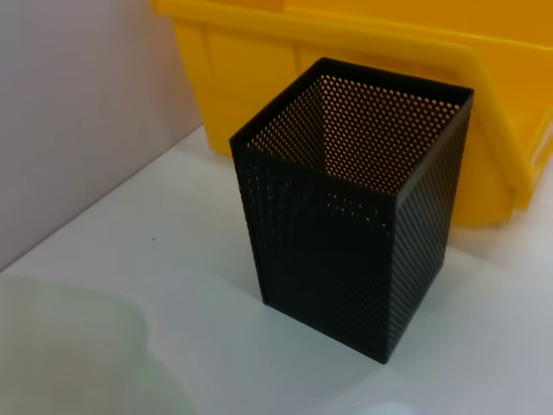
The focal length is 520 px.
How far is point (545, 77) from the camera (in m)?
0.335
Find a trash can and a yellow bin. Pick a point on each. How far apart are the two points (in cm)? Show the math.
Trash can: pixel (348, 163), depth ≈ 28.7 cm
Yellow bin: pixel (244, 47), depth ≈ 29.8 cm
Gap across the image ≈ 8.7 cm
Depth gap = 29.8 − 28.7 = 1.1 cm
Total distance = √(gap across the image² + depth gap²) = √(8.7² + 1.1²) = 8.8 cm
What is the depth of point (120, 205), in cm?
36.7
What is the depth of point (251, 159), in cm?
21.5
